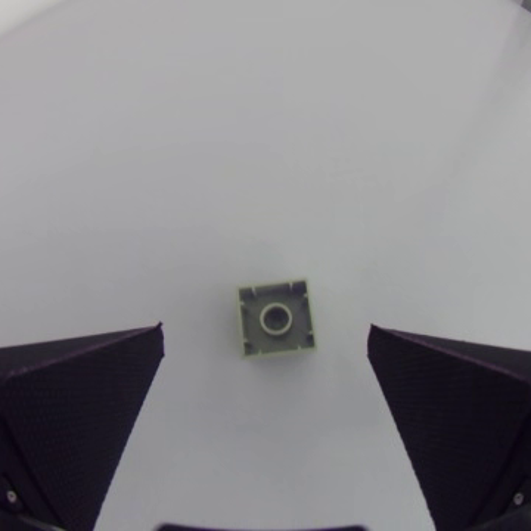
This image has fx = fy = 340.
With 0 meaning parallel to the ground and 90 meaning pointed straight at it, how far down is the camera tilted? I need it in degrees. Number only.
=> 71
